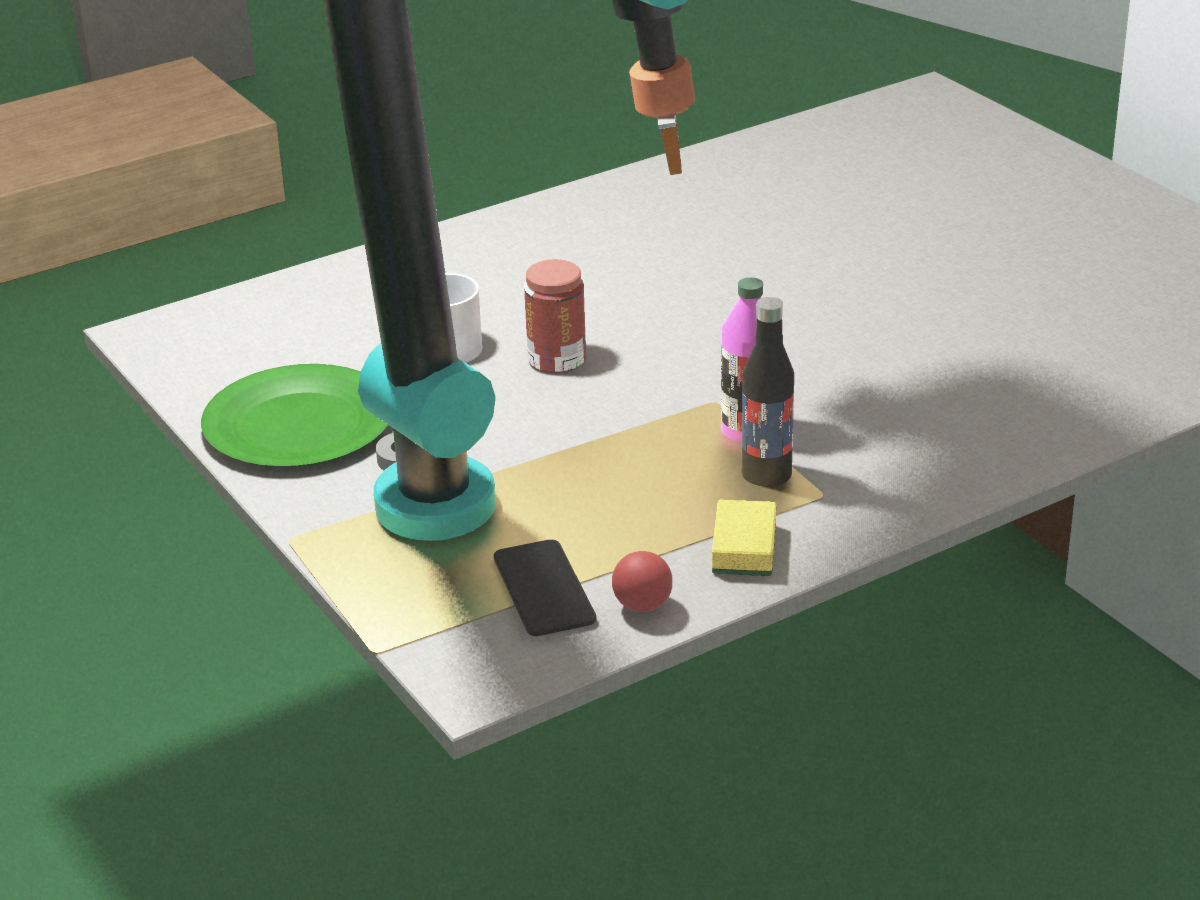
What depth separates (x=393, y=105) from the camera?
222.4 centimetres

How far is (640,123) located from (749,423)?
3150 mm

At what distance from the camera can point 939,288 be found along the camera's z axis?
2977 millimetres

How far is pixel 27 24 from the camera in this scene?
6.267 m

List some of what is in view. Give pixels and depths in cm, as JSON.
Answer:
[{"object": "jar", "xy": [555, 316], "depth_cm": 276.3}, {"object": "plate", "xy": [290, 416], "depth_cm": 273.7}]

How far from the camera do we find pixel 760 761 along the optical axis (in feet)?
11.567

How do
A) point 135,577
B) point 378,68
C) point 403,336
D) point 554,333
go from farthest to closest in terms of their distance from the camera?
1. point 135,577
2. point 554,333
3. point 403,336
4. point 378,68

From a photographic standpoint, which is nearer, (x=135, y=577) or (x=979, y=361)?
(x=979, y=361)

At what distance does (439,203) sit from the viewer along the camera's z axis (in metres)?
5.238

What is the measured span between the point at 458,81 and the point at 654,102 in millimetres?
3413

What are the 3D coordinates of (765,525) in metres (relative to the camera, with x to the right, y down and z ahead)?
(0.186, 0.085, 2.459)

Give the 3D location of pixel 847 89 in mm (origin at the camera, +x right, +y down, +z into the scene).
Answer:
(650, -946, 5733)

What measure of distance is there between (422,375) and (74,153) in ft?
9.409

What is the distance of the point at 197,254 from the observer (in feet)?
16.571

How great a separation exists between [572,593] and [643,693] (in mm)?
1305

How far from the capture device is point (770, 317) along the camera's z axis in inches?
97.38

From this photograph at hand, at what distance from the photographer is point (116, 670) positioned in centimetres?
376.7

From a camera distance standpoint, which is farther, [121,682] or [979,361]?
[121,682]
